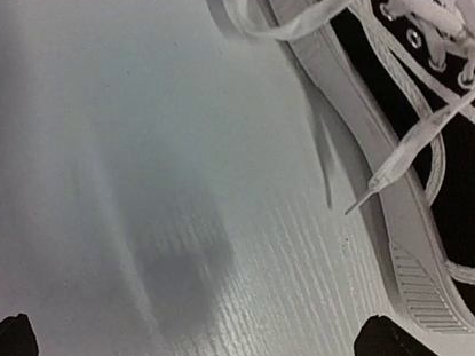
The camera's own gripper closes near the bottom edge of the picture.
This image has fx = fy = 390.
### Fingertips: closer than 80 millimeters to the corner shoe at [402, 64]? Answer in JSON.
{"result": false}

